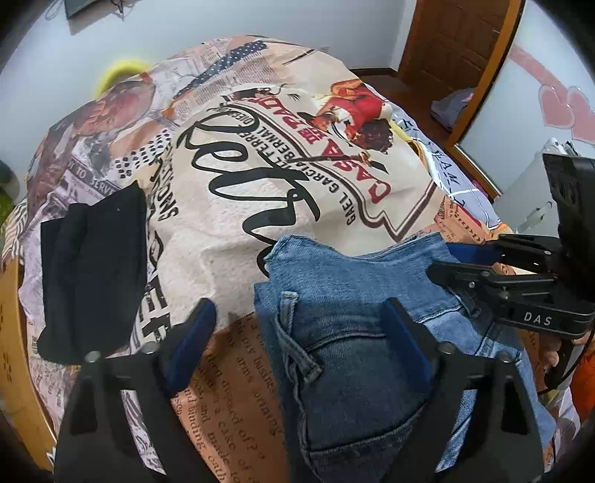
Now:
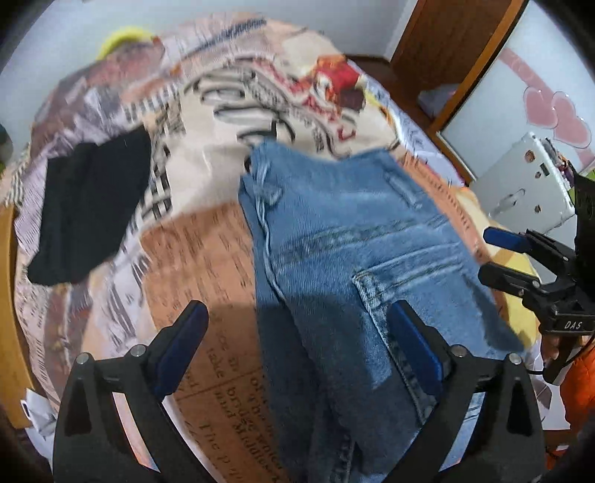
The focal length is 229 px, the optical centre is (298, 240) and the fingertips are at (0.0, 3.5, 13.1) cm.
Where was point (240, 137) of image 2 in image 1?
[246, 223]
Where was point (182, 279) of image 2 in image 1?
[202, 415]
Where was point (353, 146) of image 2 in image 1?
[388, 205]
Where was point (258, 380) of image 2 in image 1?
out of view
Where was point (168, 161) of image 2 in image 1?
[161, 259]
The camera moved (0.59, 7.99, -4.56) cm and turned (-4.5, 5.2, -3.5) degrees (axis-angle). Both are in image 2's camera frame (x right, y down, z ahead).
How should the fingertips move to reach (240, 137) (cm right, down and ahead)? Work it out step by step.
In image 1: (246, 223)
Lens distortion: too large to triangulate
Depth ≈ 21.5 cm
Right of the camera ≈ -6.1 cm
Down from the camera ≈ -10.7 cm
From the fingertips = (right, down, depth) − fingertips = (-6.1, -10.7, 21.5) − (0.0, 3.5, 13.1) = (-6.1, -14.2, 8.4) cm
Between the fingers? no
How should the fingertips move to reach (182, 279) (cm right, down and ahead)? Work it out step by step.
In image 1: (202, 415)
Lens distortion: too large to triangulate
Depth ≈ 16.4 cm
Right of the camera ≈ -9.2 cm
Down from the camera ≈ 3.1 cm
From the fingertips = (right, down, depth) − fingertips = (-9.2, 3.1, 16.4) − (0.0, 3.5, 13.1) = (-9.2, -0.4, 3.3) cm
Between the fingers? no
